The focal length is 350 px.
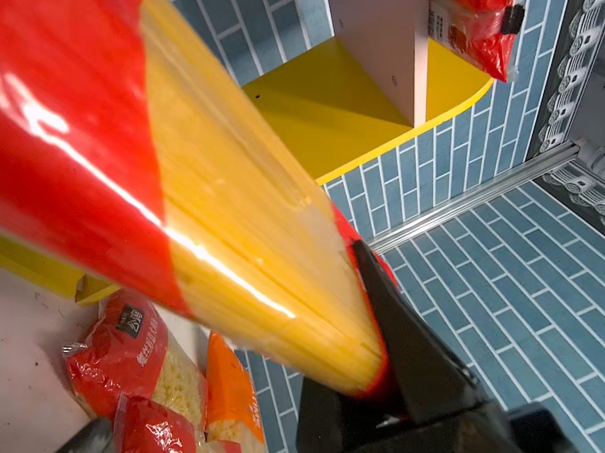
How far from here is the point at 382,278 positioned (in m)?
0.133

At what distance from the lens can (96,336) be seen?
326mm

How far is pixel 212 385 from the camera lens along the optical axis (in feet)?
1.766

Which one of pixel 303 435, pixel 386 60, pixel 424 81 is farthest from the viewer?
pixel 386 60

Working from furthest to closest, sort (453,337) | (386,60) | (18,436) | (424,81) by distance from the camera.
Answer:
(453,337)
(386,60)
(424,81)
(18,436)

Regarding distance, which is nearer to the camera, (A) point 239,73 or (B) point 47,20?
(B) point 47,20

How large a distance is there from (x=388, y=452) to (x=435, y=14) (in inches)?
10.86

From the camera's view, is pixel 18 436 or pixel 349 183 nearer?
pixel 18 436

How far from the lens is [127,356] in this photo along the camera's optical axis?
13.41 inches

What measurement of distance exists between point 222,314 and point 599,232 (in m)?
0.961

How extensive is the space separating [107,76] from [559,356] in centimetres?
83.2

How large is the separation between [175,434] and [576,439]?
64.3cm

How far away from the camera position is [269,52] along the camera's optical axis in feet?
1.723

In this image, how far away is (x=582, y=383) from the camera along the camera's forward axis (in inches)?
24.97

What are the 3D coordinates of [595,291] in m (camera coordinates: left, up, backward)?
(-0.572, -0.120, -0.714)

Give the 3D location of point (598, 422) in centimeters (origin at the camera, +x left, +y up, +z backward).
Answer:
(-48.5, -30.1, -59.7)

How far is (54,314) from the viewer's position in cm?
32.9

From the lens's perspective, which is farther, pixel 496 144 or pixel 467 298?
pixel 496 144

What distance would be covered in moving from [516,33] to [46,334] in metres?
0.438

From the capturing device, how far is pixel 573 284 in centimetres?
73.4

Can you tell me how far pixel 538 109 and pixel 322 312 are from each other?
912 millimetres

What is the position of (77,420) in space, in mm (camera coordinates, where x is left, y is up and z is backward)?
(206, -166, -304)

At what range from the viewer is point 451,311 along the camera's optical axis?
77.3cm
